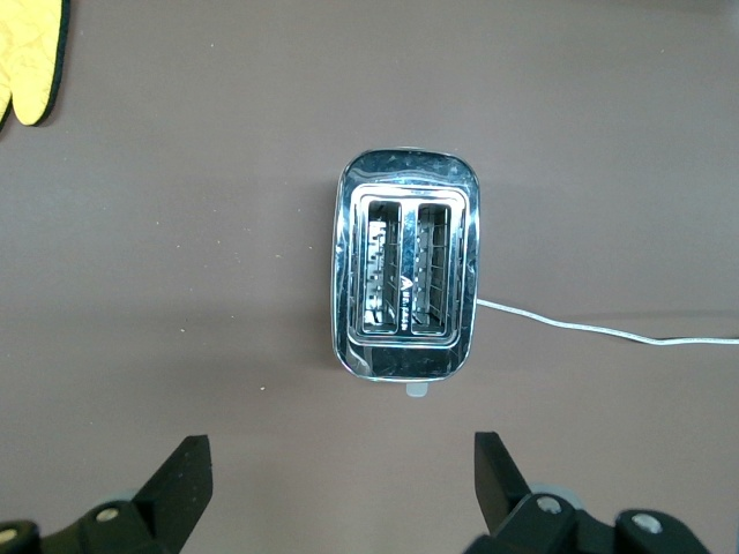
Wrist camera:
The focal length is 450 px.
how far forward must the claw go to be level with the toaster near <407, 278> Looks like 310 millimetres.
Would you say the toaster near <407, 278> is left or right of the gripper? Hmm, right.
